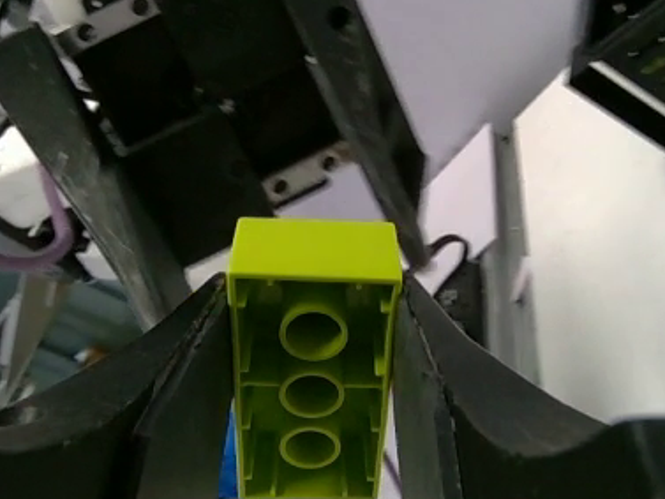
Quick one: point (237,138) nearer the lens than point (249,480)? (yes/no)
no

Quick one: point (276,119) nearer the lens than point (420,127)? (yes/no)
yes

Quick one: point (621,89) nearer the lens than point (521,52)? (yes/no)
yes

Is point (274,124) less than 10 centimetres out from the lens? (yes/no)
no

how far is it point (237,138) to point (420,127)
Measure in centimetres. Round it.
59

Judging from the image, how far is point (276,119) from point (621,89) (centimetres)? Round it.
23

